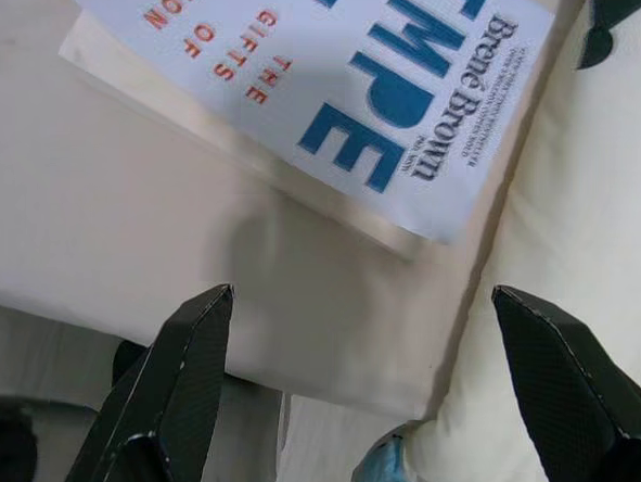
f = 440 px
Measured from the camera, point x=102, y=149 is 211 mm away.
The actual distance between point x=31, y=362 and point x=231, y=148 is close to 668 mm.
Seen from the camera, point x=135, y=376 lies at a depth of 77 mm.
